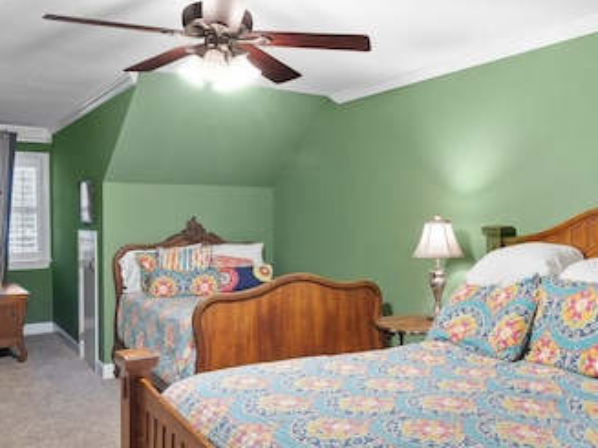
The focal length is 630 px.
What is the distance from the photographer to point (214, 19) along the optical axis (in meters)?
2.59

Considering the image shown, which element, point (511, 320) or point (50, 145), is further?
point (50, 145)

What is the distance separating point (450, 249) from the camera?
3656mm

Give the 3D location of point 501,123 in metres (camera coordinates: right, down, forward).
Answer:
(1.20, -0.59, 3.58)

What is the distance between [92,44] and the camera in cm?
379

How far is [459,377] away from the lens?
2.32 metres

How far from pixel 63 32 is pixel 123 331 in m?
2.54

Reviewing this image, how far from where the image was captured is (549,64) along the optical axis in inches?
130

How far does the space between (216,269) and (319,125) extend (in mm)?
1492

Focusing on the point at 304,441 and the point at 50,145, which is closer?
the point at 304,441

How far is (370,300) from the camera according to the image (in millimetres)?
4191

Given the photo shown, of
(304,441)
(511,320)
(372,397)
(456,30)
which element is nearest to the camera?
(304,441)

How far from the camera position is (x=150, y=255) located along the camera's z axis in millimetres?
5386

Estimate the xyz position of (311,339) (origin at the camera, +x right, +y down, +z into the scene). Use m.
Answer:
(0.09, 0.74, 4.03)

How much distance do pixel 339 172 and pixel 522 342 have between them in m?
2.78

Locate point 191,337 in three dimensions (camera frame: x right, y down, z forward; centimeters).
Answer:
(-65, 70, 399)

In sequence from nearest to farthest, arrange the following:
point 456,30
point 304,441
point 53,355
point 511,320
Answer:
point 304,441
point 511,320
point 456,30
point 53,355

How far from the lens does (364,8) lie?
3.02m

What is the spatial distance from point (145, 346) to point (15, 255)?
3.02 meters

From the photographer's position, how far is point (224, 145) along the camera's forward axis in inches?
214

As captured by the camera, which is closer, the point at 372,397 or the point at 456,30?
the point at 372,397

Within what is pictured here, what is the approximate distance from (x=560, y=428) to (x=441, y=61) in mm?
2752

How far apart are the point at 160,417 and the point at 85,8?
1978 mm
